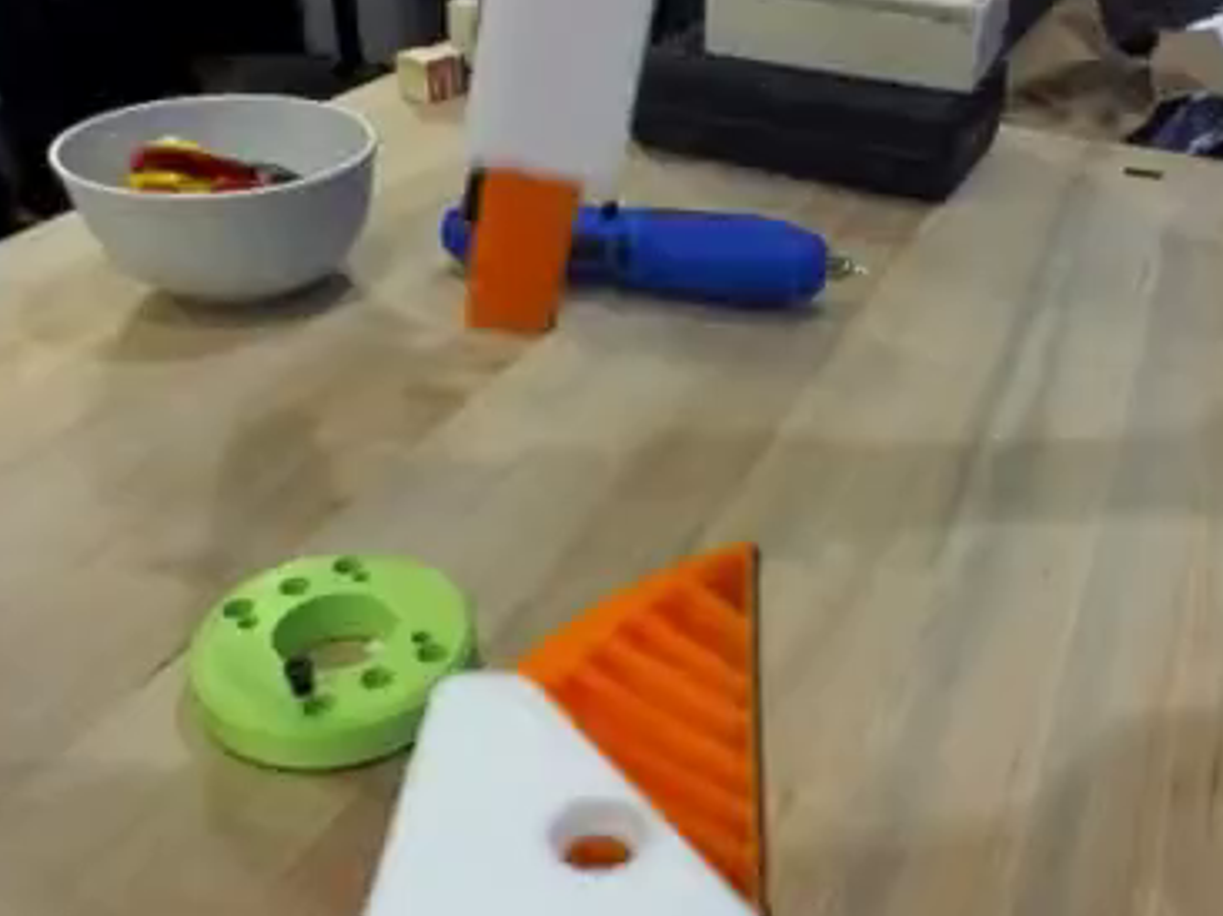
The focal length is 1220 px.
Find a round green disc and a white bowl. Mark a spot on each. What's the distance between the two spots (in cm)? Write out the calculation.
Round green disc: at (332, 640), depth ≈ 41.3 cm
White bowl: at (242, 245), depth ≈ 57.1 cm
Gap in the image plane ≈ 19.7 cm
Depth gap = 57.1 - 41.3 = 15.8 cm
Total distance = √(gap in the image plane² + depth gap²) = √(19.7² + 15.8²) = 25.3 cm
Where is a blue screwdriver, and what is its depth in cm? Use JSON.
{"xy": [680, 255], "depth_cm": 62.9}
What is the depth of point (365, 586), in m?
0.41
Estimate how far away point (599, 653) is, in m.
0.17
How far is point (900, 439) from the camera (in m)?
0.55
